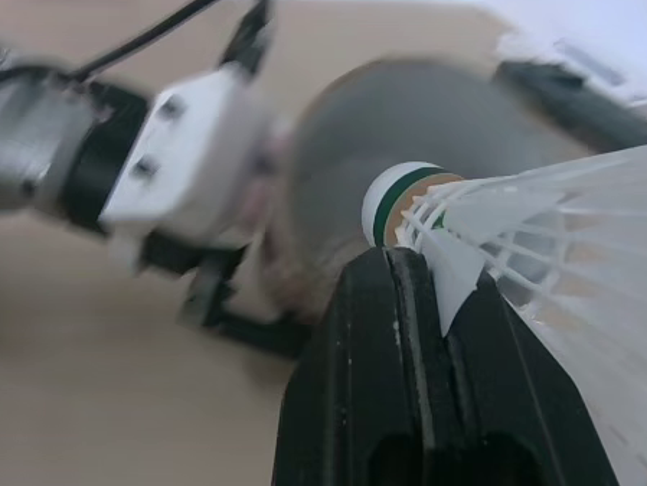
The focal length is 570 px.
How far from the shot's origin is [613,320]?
11.1 centimetres

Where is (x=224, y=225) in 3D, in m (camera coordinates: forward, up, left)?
(0.176, 0.005, 0.030)

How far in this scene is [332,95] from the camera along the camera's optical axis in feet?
0.45

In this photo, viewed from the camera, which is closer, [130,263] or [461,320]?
[461,320]

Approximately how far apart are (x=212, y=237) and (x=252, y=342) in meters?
0.06

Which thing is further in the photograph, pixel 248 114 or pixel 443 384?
pixel 248 114

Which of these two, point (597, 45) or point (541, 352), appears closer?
point (541, 352)

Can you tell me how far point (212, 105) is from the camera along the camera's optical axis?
0.16 meters

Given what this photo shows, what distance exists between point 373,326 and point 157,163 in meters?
0.12

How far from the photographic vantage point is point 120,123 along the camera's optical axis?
210 mm

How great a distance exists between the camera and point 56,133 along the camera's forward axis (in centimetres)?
20.2

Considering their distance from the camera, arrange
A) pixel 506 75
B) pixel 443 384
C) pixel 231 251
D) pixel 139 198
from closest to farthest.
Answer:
pixel 443 384 → pixel 139 198 → pixel 231 251 → pixel 506 75

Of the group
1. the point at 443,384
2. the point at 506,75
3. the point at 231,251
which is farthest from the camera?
the point at 506,75

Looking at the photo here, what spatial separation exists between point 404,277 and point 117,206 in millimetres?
121

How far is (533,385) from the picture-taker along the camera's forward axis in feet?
0.20

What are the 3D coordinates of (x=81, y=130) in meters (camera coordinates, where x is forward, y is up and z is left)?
(0.204, 0.040, 0.086)

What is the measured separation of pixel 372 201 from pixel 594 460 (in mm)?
73

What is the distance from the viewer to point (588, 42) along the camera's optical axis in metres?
0.62

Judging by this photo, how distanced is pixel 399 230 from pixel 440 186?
0.037 ft

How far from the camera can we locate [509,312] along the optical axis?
7.0 centimetres

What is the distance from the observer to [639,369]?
4.36 inches

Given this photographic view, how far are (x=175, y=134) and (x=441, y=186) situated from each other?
94mm

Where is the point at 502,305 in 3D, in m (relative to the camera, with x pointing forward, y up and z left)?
(0.071, -0.008, -0.022)
